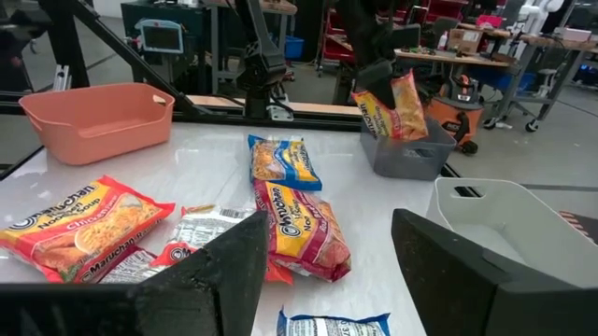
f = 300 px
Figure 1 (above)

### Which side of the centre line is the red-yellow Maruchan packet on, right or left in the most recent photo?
Left.

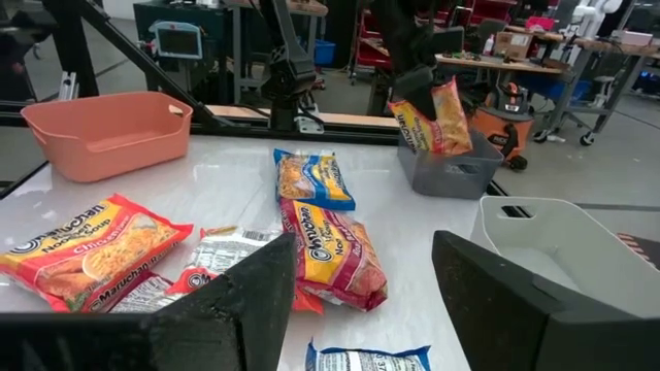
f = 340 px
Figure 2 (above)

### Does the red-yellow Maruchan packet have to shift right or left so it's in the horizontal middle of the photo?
Right.

